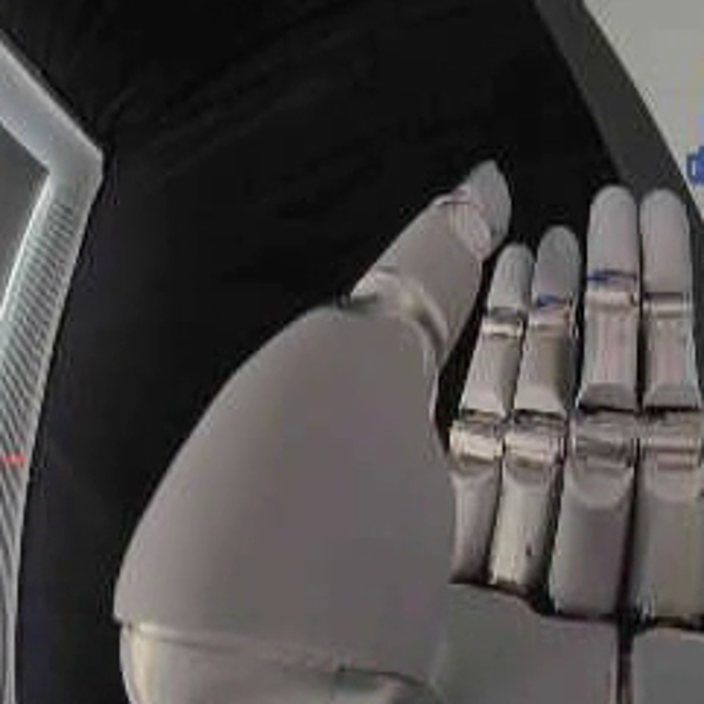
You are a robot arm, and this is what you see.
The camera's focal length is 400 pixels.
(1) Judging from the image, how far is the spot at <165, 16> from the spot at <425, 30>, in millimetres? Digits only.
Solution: 1034
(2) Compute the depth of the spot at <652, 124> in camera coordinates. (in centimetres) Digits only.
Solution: 23.3
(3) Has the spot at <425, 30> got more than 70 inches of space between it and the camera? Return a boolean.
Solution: false
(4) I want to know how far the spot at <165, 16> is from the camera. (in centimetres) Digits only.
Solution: 127.4
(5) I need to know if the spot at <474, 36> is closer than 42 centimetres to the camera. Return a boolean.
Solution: false
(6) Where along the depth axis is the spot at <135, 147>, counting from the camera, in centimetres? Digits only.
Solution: 157.7
